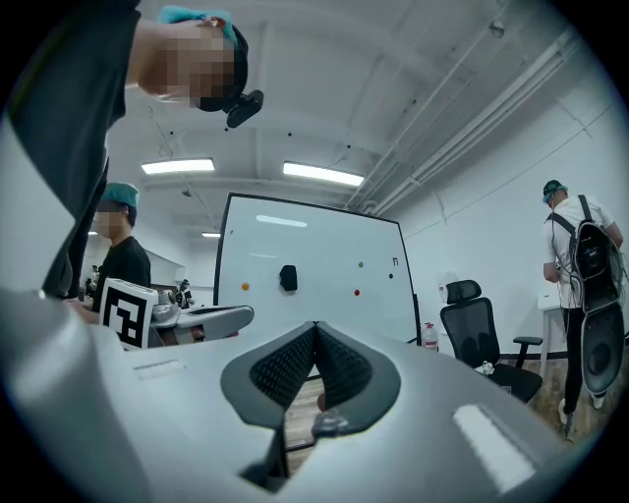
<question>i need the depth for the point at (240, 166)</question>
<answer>2.66 meters</answer>
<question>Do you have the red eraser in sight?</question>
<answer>No</answer>
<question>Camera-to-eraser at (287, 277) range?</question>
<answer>0.64 meters</answer>
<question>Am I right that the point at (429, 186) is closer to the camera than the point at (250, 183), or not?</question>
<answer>Yes</answer>
